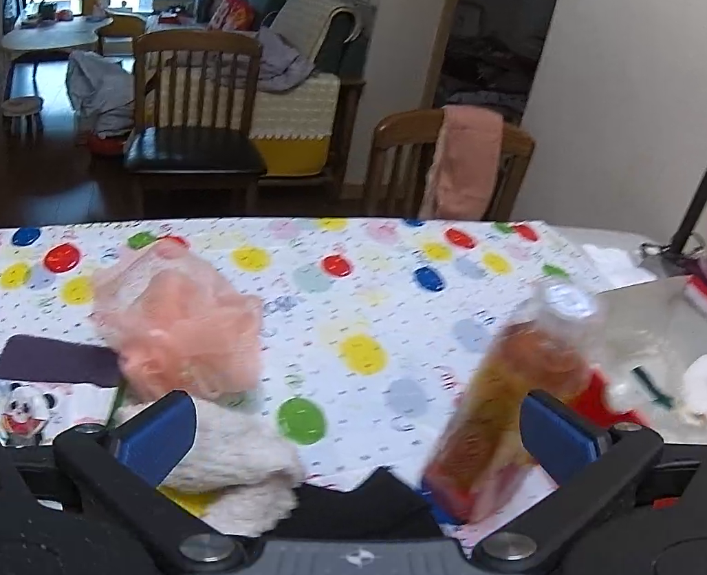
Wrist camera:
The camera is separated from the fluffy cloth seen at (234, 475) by 28.7 cm.
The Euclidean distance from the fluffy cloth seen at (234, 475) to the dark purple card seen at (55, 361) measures 17.8 cm.
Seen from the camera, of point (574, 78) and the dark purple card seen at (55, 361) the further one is point (574, 78).
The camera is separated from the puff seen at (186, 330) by 35.8 cm.
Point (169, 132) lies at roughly 164.3 cm from the camera.
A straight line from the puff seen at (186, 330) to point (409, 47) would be 198.9 cm long.
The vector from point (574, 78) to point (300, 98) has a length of 109.3 cm.
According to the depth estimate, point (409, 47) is 201.3 cm from the camera.
